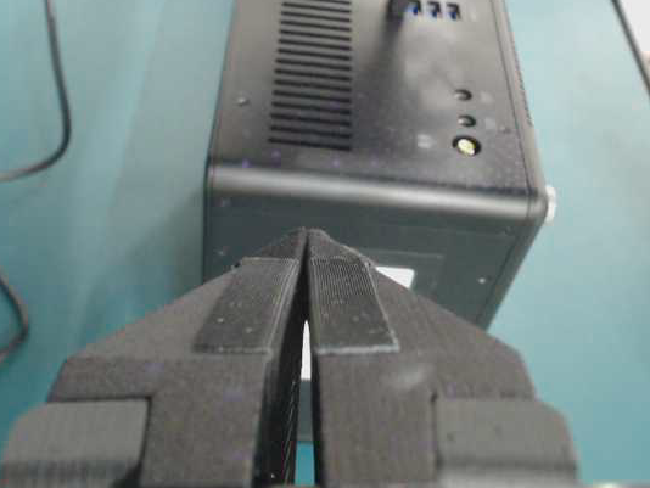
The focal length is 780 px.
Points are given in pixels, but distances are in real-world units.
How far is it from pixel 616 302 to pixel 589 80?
0.227 metres

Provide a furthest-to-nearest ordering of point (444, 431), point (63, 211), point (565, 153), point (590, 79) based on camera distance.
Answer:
1. point (590, 79)
2. point (565, 153)
3. point (63, 211)
4. point (444, 431)

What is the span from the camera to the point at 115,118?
20.52 inches

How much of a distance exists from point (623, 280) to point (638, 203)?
0.077 meters

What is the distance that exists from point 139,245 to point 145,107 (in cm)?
12.2

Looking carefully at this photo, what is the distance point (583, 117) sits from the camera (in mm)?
606

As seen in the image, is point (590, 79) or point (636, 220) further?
point (590, 79)

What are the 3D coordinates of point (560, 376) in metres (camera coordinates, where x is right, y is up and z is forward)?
(0.136, -0.077, 0.451)

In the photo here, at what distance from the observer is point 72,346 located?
0.408 metres

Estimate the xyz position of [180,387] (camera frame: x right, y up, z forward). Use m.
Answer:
(-0.016, -0.016, 0.084)

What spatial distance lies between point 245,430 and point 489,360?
29 mm

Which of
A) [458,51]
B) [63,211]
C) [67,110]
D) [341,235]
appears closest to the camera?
[341,235]

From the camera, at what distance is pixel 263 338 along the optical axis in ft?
0.314

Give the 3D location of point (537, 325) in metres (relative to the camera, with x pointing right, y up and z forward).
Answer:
(0.129, -0.050, 0.472)

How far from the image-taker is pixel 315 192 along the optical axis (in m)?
0.262

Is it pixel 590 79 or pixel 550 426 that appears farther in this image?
pixel 590 79

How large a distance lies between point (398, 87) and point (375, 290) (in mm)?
192

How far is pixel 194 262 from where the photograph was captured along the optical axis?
45.7 centimetres

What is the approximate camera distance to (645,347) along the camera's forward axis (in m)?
0.474

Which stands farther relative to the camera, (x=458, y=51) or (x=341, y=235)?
(x=458, y=51)

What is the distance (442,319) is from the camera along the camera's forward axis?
101 mm

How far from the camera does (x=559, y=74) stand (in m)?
0.636

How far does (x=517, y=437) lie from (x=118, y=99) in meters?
0.499
